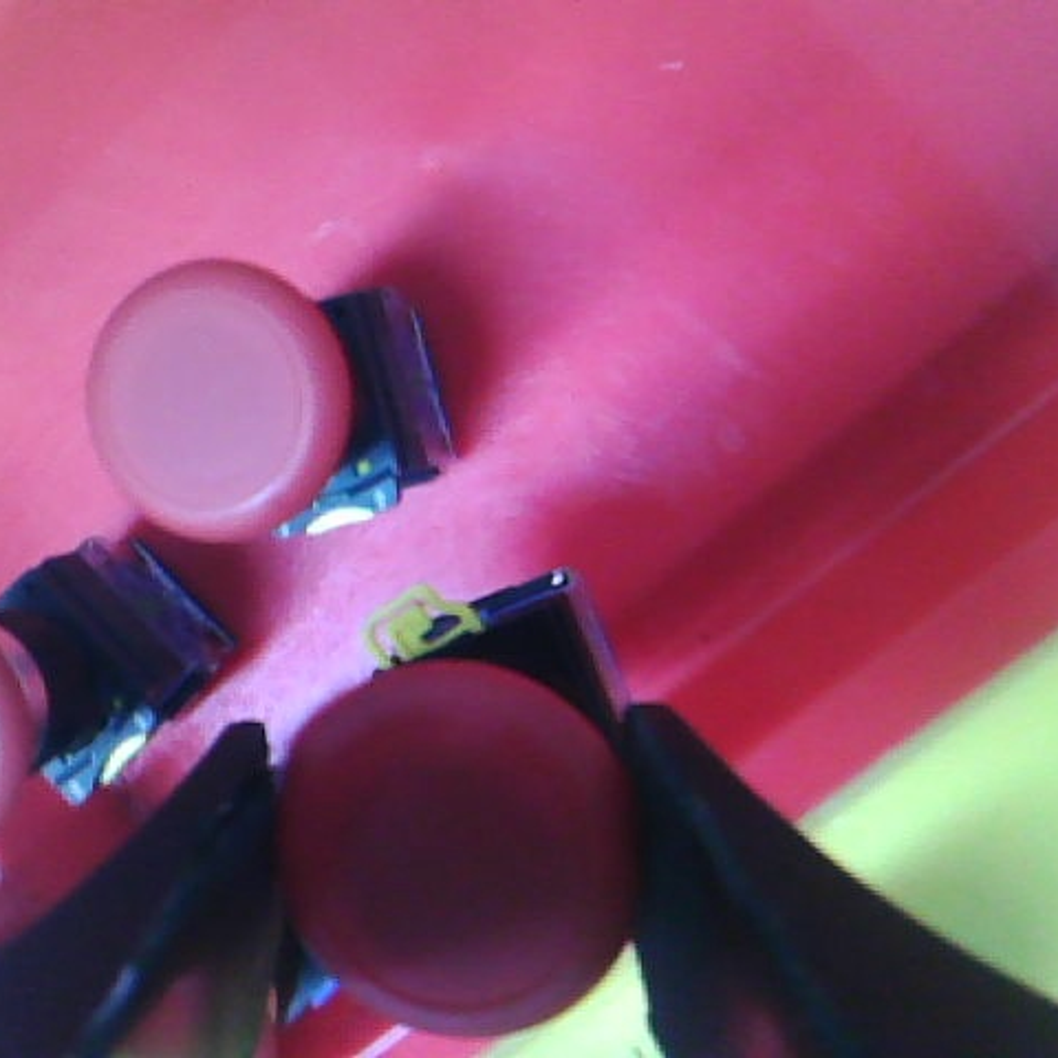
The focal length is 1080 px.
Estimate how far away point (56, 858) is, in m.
0.224
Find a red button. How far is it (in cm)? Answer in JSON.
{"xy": [457, 814], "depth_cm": 10.3}
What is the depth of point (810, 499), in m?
0.205
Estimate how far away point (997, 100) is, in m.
0.195
